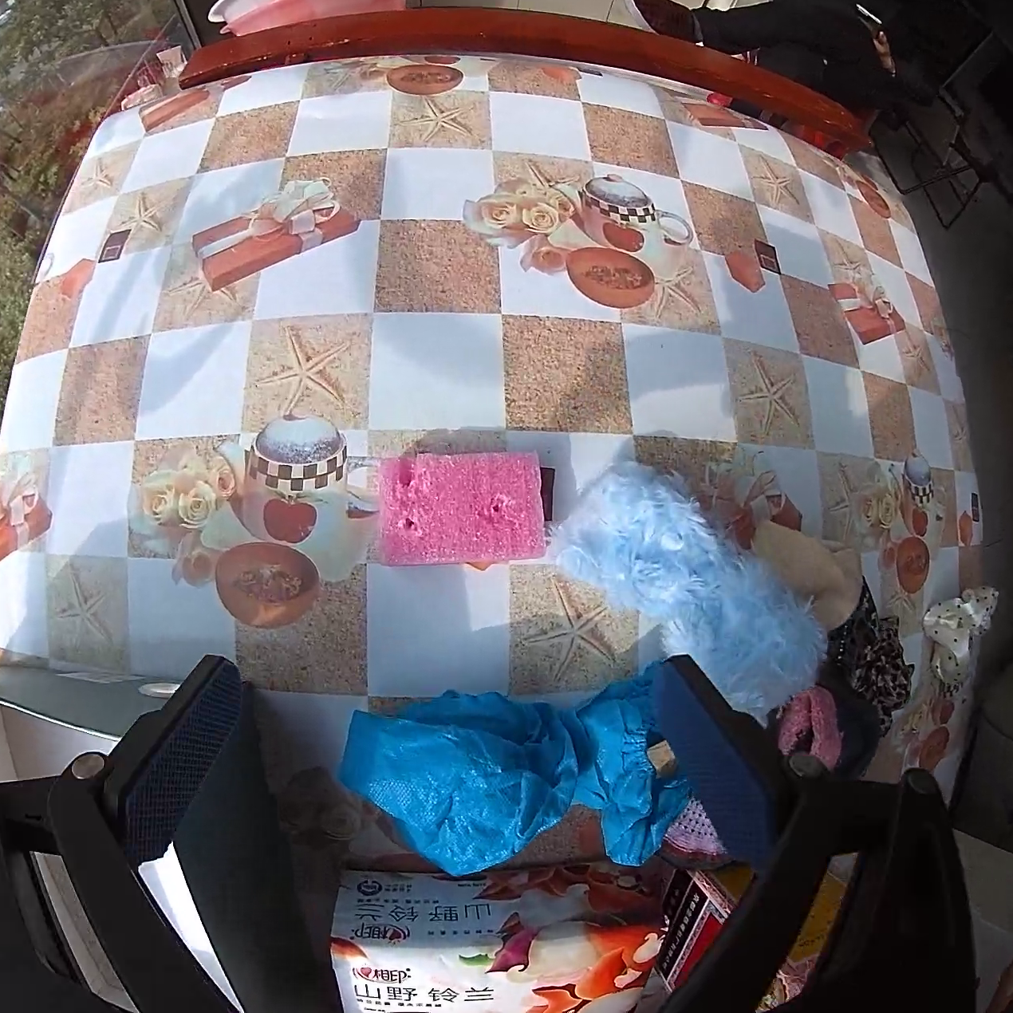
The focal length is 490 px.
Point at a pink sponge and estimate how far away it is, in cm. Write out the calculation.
Pixel: (462, 510)
Edge pixels: (377, 510), (542, 508)
Apparent size = sqrt((542 - 377)^2 + (510 - 508)^2) = 165 px
Physical size ≈ 6.9 cm
Distance from the camera = focal length * physical size / apparent size = 490 * 6.9 / 165 = 20.5 cm
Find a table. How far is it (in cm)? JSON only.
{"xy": [442, 184], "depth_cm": 23.9}
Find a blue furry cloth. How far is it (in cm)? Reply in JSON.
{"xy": [689, 567], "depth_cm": 17.9}
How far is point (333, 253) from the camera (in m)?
0.234
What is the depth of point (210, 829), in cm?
13.9
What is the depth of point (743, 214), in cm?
24.7
